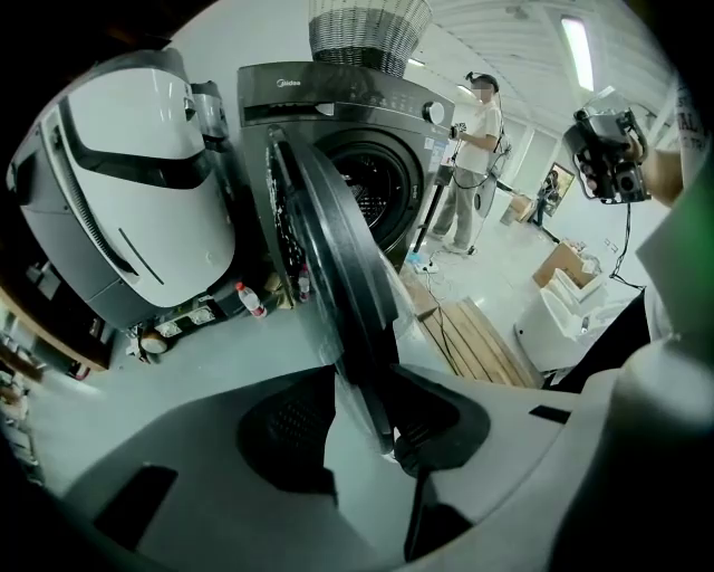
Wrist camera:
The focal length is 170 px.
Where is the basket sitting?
The basket is on top of the washing machine.

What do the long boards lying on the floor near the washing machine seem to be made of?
Wood

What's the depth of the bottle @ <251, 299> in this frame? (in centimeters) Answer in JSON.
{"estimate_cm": 63.4}

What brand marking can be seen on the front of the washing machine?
It has the name Midea printed near its top left corner.

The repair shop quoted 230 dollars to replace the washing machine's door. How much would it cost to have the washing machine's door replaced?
230 dollars

